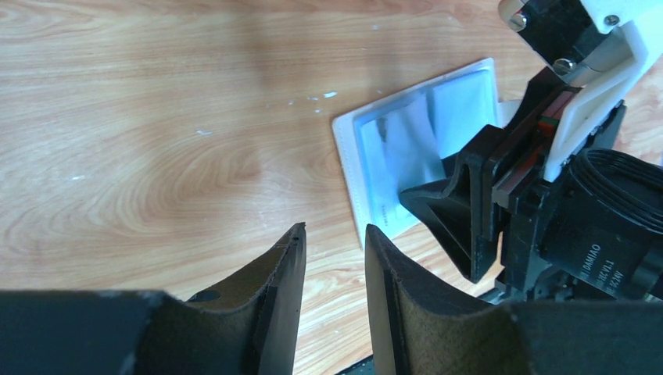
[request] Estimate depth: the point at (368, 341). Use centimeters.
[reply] About 27.5 cm from the camera.
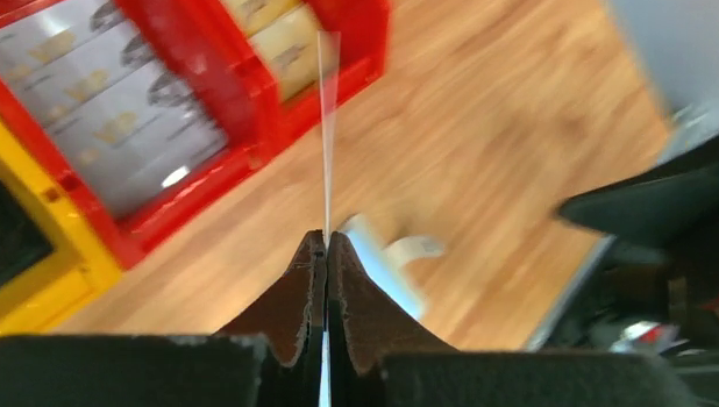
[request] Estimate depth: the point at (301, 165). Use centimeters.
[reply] About 38.4 cm from the camera.
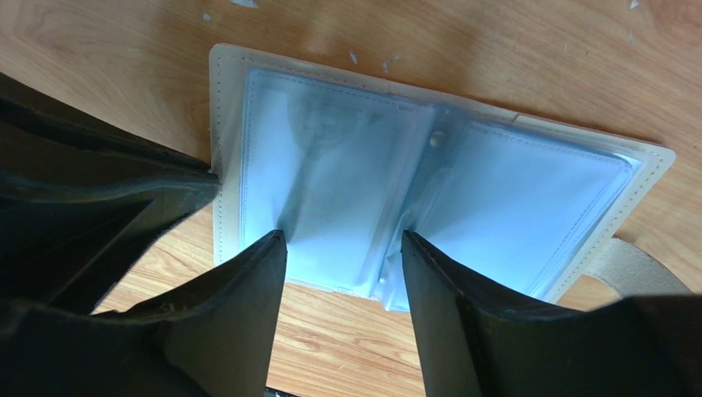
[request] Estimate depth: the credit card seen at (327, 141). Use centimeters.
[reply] About 12.7 cm from the camera.
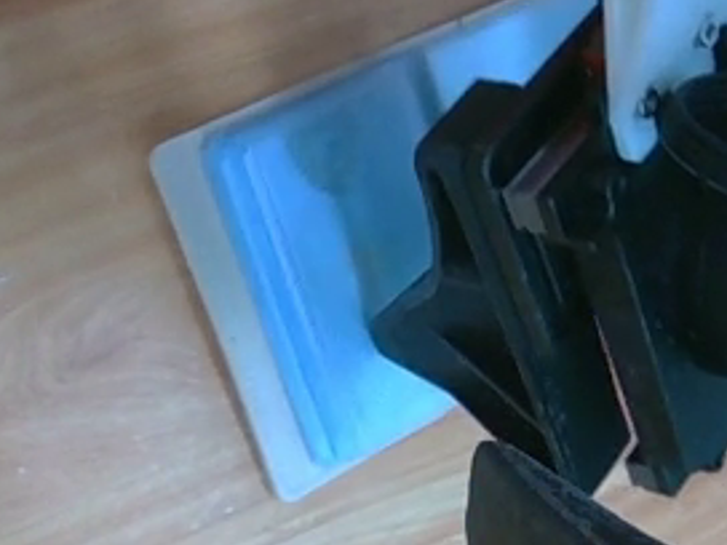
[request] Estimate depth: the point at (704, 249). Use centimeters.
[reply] About 21.4 cm from the camera.
